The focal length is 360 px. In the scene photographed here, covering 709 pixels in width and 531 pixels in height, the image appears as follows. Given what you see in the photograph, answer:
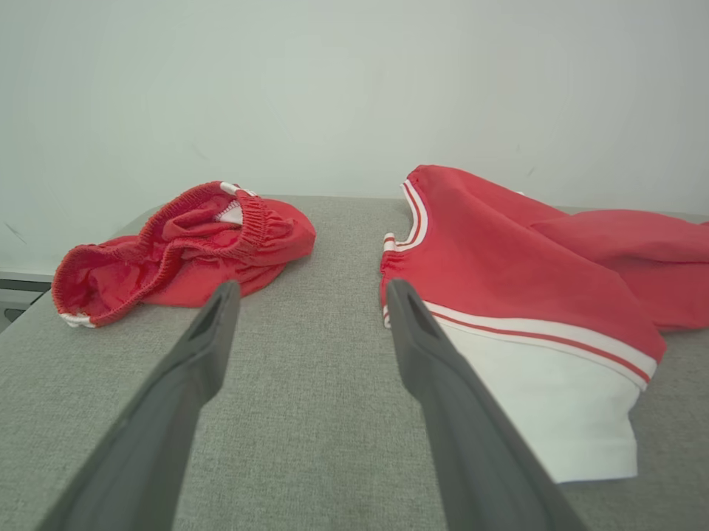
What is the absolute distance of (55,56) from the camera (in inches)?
21.37

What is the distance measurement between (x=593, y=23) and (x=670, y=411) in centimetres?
56.0

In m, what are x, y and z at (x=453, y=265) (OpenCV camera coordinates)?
(0.083, 0.000, 0.319)

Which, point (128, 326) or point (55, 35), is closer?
point (128, 326)

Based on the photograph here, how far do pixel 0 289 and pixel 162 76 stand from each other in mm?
621

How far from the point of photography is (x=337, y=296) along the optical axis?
29.1 cm

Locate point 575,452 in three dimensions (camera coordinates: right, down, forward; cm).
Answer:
(10.6, 9.0, 17.9)

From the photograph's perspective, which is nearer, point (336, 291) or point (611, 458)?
point (611, 458)

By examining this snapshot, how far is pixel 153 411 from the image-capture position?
6.3 centimetres

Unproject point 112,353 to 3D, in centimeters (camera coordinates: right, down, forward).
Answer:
(-17.2, 6.3, 23.3)

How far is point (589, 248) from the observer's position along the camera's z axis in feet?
0.97

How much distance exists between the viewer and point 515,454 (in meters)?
0.07

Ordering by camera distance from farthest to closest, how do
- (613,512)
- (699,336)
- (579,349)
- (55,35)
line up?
(55,35) → (699,336) → (579,349) → (613,512)

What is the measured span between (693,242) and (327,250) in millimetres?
288

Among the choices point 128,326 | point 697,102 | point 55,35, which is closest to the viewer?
point 128,326

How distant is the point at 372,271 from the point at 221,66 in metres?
0.46

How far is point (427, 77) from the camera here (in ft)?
1.90

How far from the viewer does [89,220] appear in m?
0.69

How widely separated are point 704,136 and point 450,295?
2.103ft

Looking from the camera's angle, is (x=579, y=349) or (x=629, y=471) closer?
(x=629, y=471)

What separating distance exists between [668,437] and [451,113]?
1.705ft

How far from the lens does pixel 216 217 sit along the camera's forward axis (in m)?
0.28

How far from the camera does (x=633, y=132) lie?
2.052ft
